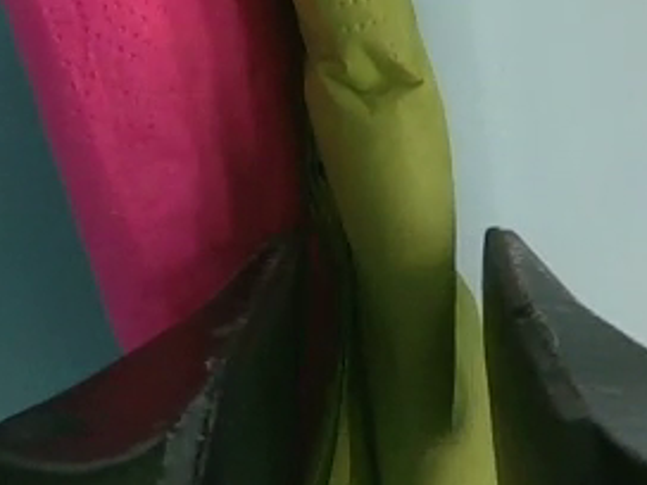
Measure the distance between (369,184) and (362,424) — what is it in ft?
0.140

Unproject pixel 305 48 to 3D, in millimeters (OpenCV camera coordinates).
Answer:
(-3, -28, 134)

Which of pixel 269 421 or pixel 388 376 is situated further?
pixel 388 376

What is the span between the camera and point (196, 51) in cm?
12.6

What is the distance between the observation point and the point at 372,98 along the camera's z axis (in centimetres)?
12.4

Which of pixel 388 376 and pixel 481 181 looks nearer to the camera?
pixel 388 376

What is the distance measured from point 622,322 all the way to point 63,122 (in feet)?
0.470

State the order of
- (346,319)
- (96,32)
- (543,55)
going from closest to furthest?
(96,32)
(346,319)
(543,55)

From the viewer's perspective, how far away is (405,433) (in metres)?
0.142

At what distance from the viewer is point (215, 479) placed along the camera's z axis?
86 millimetres

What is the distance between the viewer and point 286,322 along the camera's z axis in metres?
0.129

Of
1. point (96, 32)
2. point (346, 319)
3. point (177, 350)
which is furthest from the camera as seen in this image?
point (346, 319)

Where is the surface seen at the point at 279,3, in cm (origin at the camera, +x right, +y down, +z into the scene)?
(-0.6, -3.4, 13.0)

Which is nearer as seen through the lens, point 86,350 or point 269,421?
point 269,421

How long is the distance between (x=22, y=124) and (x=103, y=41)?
0.029 meters

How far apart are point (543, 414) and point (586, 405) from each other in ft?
0.046

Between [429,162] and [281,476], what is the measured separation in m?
0.047

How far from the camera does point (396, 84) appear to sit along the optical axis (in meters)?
0.124

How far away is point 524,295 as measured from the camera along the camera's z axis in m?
0.114

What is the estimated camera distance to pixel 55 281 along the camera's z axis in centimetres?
15.3

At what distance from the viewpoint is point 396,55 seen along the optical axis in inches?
4.77

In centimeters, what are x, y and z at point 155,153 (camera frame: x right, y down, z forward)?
(-2.3, -1.2, 12.8)

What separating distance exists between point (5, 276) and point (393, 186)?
0.064 m
